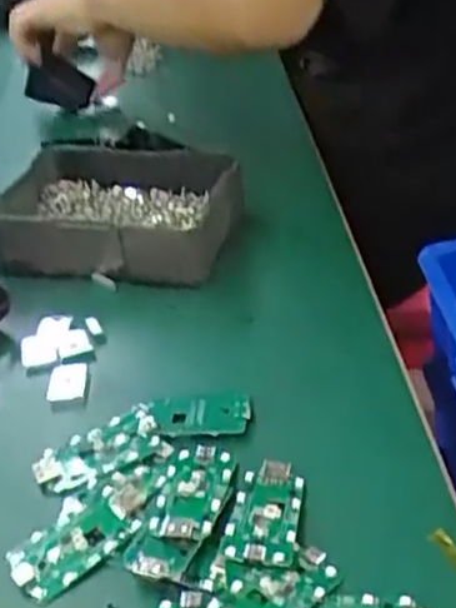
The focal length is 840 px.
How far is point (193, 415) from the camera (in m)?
0.446
